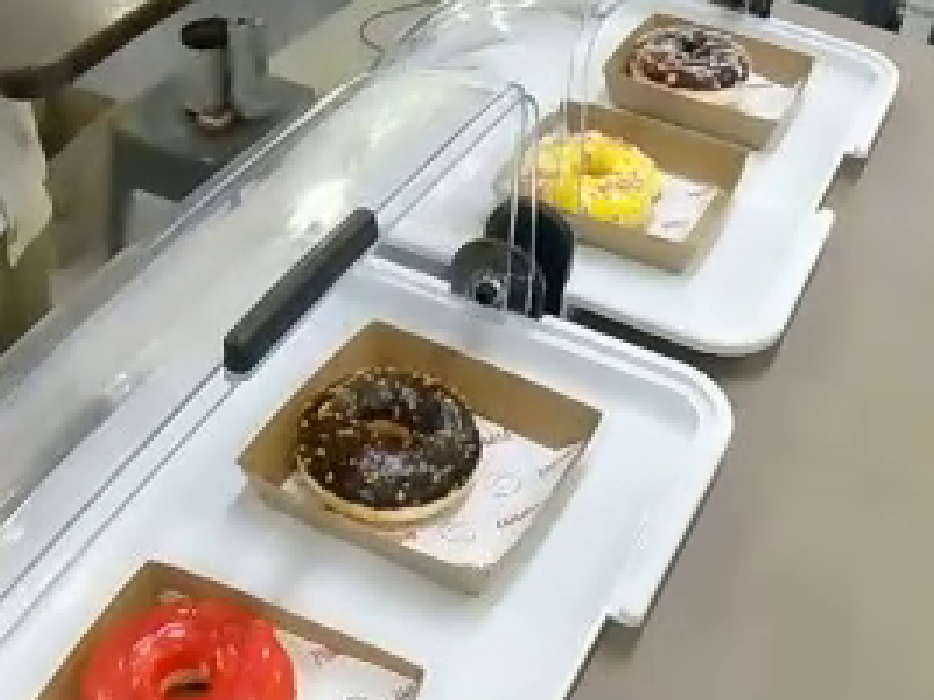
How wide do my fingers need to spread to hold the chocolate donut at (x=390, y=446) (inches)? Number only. 3.6
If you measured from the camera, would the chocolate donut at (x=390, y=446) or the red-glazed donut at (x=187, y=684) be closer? red-glazed donut
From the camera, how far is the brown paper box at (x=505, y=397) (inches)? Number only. 26.3
